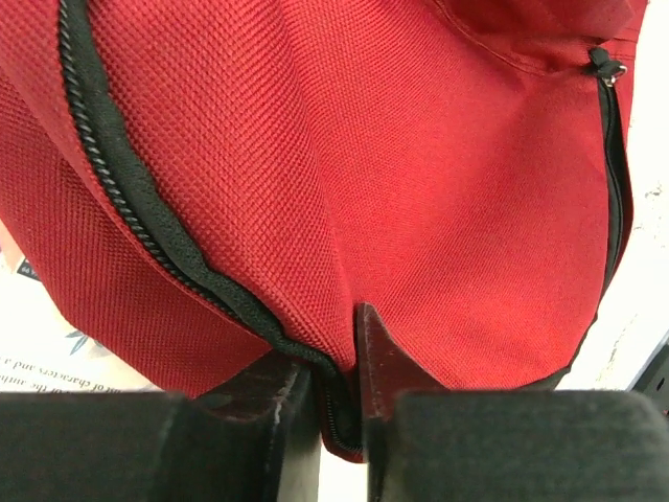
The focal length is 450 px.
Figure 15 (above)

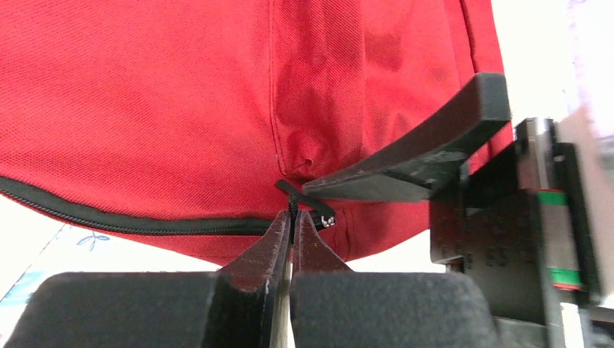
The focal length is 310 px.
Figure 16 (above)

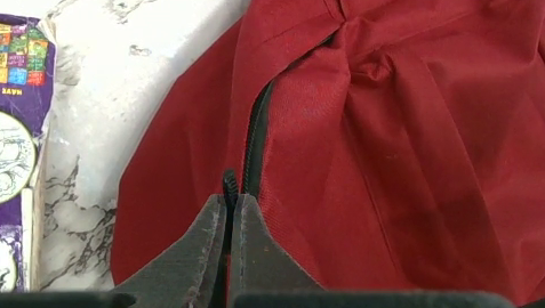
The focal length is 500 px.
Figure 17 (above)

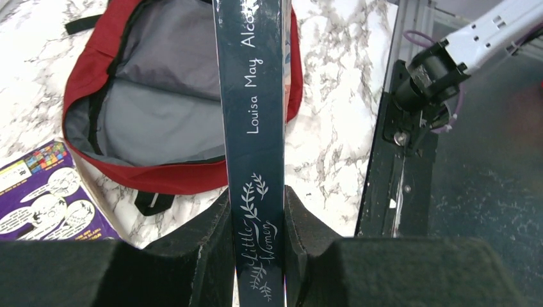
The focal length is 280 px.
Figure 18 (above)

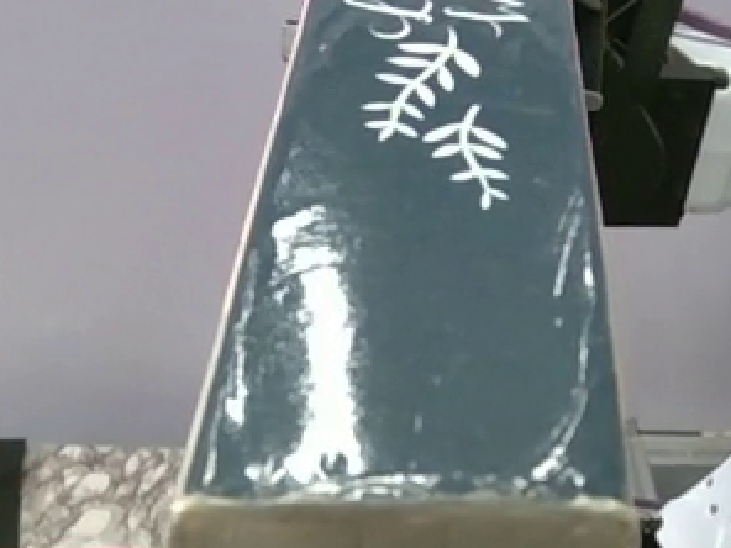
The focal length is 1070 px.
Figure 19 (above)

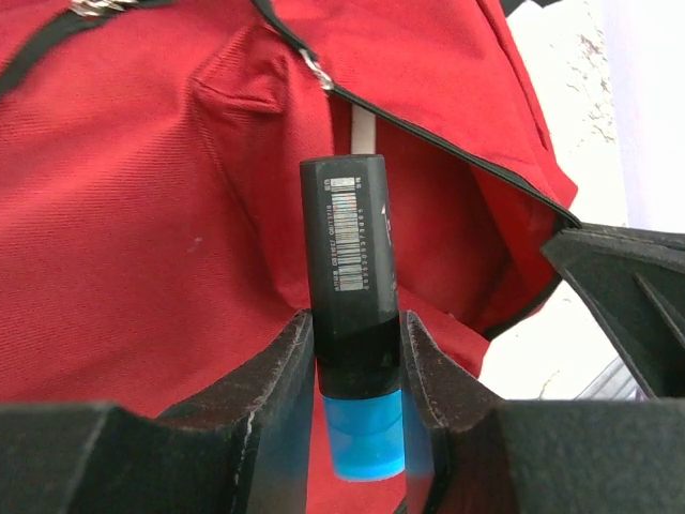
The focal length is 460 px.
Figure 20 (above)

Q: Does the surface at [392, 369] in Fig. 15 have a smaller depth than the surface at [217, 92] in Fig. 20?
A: Yep
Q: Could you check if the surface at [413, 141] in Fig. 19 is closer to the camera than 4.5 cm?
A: Nope
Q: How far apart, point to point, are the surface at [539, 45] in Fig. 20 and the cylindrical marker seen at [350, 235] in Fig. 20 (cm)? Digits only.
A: 45.6
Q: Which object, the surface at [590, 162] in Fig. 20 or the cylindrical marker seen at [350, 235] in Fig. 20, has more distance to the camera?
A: surface at [590, 162] in Fig. 20
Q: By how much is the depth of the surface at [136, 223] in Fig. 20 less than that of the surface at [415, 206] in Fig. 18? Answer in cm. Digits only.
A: 32.9
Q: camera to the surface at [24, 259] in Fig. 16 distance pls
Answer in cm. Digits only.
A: 17.5
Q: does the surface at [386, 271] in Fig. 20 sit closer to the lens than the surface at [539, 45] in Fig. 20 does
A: Yep
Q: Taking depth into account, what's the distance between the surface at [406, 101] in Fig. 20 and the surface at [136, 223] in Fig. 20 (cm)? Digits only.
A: 11.2
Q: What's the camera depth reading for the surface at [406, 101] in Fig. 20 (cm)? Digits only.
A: 18.6
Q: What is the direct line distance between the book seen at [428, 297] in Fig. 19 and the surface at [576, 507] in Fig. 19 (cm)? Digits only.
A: 1.8
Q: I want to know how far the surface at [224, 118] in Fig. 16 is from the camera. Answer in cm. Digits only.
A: 18.9
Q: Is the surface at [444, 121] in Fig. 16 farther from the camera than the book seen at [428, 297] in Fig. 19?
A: Yep
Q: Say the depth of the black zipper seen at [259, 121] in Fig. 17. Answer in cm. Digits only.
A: 21.6
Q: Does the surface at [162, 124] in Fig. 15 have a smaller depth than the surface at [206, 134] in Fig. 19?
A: Yep
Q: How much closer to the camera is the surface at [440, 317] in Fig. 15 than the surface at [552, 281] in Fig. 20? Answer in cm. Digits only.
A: 3.6
